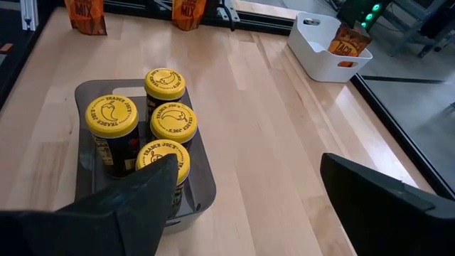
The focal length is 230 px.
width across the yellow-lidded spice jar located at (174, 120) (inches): 2
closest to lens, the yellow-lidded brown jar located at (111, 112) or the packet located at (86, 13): yellow-lidded brown jar
